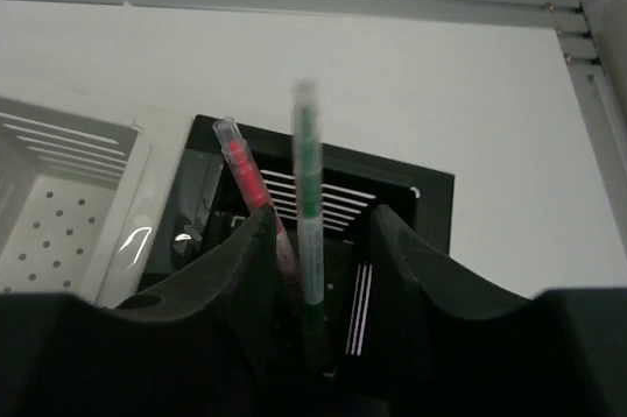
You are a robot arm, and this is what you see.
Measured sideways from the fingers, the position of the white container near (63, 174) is 14 cm to the left.
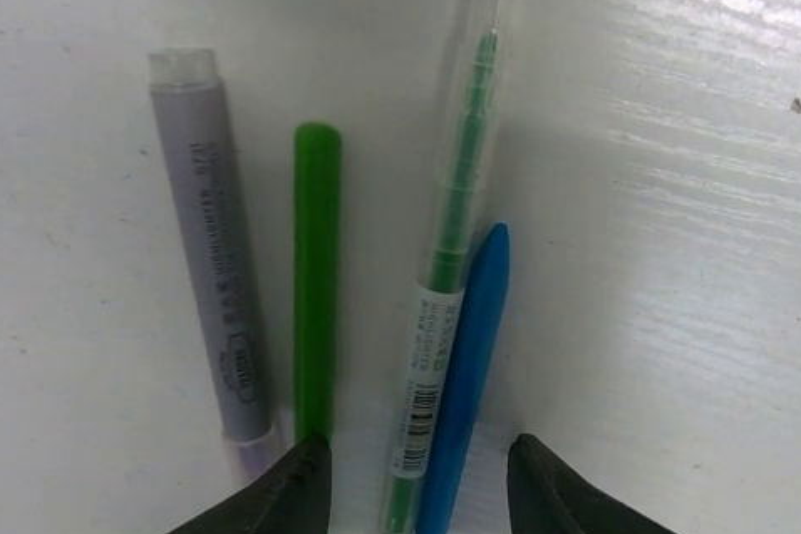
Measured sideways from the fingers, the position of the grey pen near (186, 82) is 4 cm to the left.
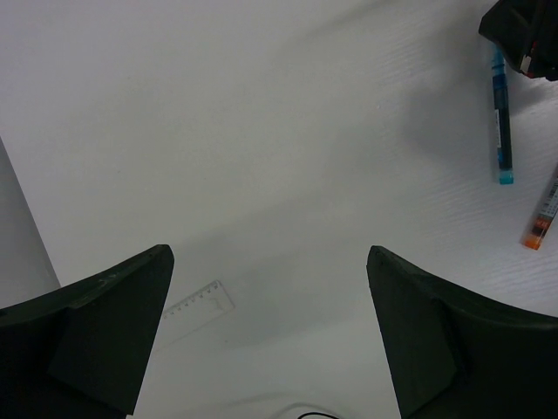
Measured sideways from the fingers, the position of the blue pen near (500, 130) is 18 cm to the right.
